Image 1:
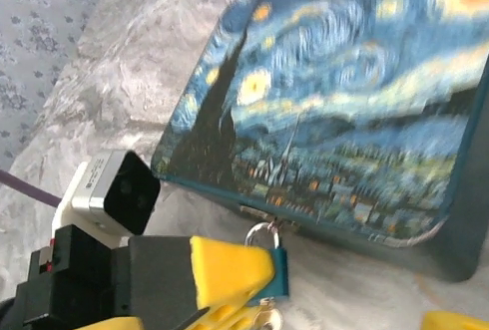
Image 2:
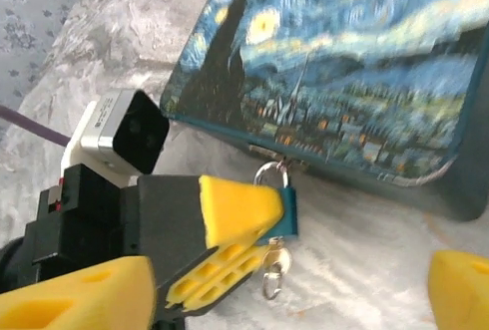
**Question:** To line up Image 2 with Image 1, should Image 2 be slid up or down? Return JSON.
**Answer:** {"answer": "down"}

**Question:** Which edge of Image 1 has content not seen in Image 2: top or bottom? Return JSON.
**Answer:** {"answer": "top"}

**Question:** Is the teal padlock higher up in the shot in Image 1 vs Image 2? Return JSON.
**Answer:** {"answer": "no"}

